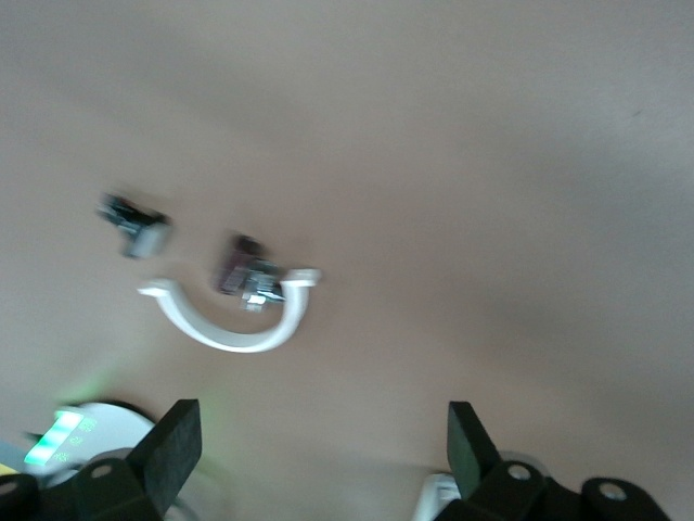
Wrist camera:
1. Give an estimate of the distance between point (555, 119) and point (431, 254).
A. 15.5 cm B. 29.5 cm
A
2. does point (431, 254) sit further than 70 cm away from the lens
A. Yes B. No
B
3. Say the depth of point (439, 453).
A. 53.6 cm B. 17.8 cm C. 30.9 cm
A
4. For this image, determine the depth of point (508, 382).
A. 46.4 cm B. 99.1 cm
A
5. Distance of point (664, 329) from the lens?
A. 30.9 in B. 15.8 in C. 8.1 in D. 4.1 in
B
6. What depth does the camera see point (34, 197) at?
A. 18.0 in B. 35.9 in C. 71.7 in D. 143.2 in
A
